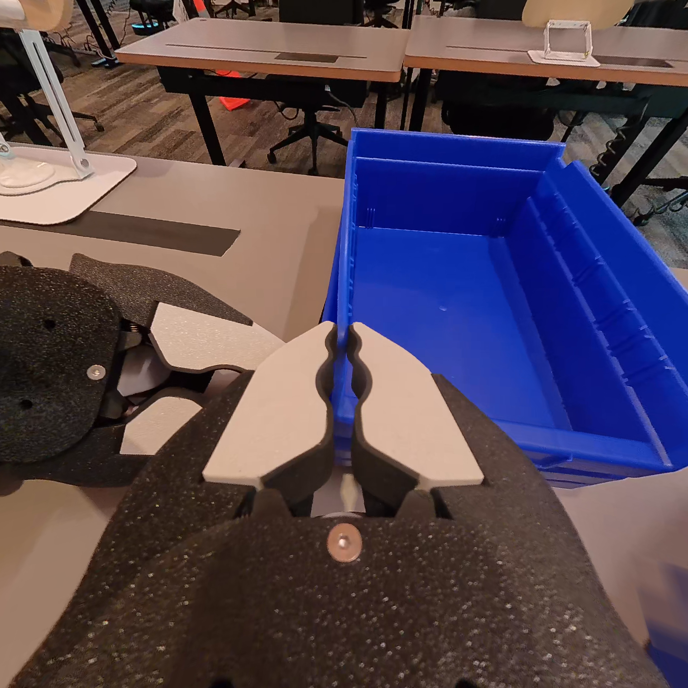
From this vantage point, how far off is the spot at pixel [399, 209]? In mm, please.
336 millimetres
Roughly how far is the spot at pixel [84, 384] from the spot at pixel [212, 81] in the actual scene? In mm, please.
1743 millimetres
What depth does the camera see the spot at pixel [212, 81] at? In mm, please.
1290 millimetres
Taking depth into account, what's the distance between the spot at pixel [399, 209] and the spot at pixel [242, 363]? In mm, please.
281 millimetres
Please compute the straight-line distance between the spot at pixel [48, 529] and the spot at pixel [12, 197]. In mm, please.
428 millimetres
